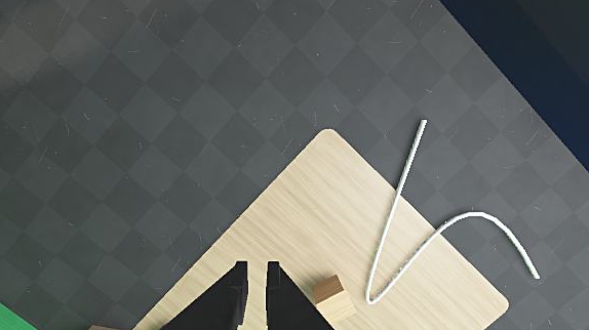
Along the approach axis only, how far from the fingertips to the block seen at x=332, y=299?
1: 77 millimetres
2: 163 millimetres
2
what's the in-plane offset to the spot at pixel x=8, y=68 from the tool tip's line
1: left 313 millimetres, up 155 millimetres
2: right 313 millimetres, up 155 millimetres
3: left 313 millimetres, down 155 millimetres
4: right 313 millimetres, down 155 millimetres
1
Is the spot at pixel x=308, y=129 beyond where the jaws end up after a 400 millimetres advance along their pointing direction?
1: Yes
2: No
2
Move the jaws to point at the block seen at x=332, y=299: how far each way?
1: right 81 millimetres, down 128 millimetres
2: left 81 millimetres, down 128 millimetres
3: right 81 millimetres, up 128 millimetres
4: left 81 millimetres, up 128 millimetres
1
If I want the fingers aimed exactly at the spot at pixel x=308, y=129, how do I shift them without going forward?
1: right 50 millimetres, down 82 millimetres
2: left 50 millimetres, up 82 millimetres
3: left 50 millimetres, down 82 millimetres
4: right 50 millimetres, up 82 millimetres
4
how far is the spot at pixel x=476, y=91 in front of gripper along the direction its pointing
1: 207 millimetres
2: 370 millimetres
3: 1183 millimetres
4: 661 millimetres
1
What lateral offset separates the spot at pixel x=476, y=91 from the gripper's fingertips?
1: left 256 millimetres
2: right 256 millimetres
2
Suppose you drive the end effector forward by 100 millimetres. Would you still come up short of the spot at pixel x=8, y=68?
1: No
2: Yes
2
